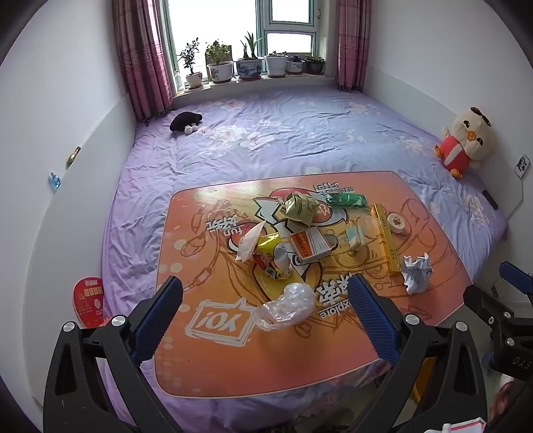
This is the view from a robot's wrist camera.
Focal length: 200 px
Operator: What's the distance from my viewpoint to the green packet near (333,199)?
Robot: 15.0 inches
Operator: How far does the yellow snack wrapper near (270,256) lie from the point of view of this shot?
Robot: 10.9 inches
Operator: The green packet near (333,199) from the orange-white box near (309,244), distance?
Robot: 5.1 inches
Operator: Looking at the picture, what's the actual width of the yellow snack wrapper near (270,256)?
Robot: 1.8 inches
